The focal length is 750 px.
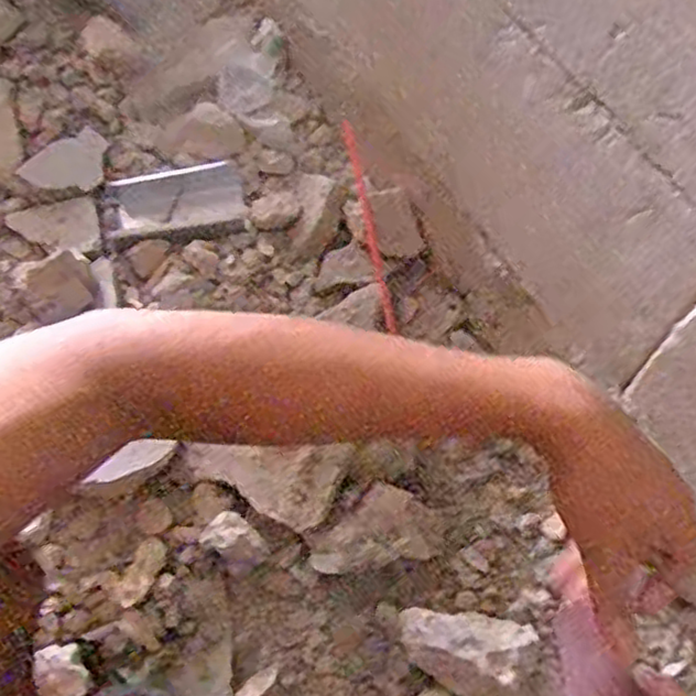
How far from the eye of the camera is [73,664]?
61.6 cm

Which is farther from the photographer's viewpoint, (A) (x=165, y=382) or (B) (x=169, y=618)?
(B) (x=169, y=618)

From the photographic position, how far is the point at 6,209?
2.628 ft

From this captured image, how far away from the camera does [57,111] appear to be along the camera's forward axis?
85.2 centimetres

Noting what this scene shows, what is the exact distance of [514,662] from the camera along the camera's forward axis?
1.919 ft

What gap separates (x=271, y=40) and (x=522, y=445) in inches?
21.12

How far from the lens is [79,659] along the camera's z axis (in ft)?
2.028

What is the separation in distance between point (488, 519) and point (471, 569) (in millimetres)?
48

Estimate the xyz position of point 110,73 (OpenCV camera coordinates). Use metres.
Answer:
(-0.279, -0.322, 0.875)

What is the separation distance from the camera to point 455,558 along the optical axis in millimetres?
676

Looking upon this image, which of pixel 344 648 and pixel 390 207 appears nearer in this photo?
pixel 344 648

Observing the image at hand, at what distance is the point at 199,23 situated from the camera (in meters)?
0.903

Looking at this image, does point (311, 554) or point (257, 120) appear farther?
point (257, 120)

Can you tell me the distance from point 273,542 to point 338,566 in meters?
0.060

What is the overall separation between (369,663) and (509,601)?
0.450ft

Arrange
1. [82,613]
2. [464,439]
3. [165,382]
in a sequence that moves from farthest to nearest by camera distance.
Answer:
[464,439]
[82,613]
[165,382]

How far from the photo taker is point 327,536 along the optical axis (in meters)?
0.653

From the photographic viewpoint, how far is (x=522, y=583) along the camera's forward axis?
26.52 inches

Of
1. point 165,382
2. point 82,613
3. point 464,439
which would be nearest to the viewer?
point 165,382

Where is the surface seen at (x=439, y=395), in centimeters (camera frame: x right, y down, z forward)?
(4.8, 2.5, 39.0)

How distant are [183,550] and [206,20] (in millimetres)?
626

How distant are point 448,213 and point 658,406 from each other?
0.270 meters

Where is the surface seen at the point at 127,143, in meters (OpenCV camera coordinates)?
(-0.251, -0.232, 0.846)
